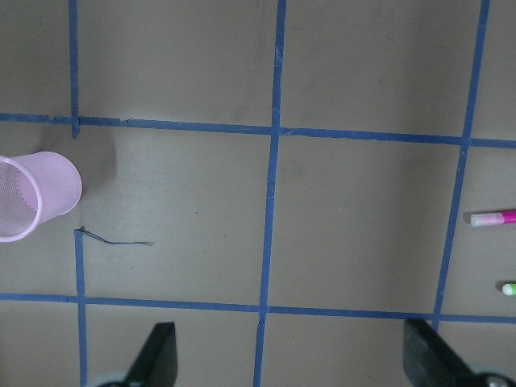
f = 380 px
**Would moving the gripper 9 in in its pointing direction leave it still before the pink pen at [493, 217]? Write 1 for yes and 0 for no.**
1

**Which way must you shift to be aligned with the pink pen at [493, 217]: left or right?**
Right

